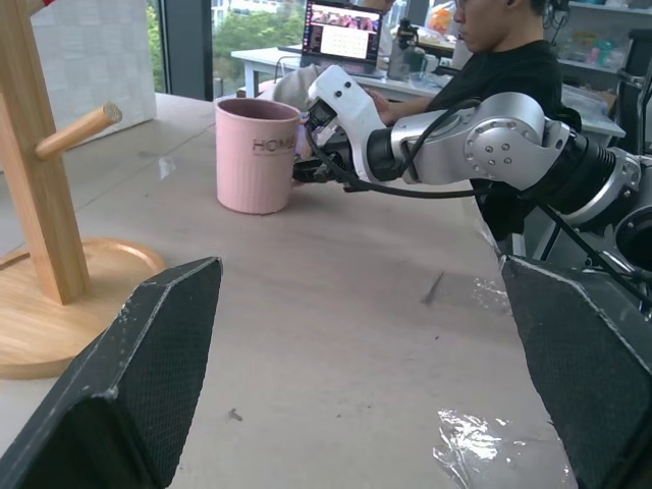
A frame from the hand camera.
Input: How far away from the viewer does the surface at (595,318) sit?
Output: The surface at (595,318) has a depth from the camera of 67 millimetres.
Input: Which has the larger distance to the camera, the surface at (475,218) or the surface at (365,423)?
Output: Ranking the surface at (475,218) and the surface at (365,423) by depth, the farther comes out as the surface at (475,218).
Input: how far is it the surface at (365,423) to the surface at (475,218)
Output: The vector from the surface at (365,423) to the surface at (475,218) has a length of 314 millimetres.
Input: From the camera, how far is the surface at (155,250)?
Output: The surface at (155,250) sits 325 millimetres from the camera.
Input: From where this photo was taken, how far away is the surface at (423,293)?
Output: The distance from the camera to the surface at (423,293) is 329 millimetres.
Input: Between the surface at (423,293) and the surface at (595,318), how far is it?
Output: The estimated distance from the surface at (423,293) to the surface at (595,318) is 265 millimetres.
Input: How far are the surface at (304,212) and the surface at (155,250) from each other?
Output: The real-world distance between the surface at (304,212) and the surface at (155,250) is approximately 152 millimetres.
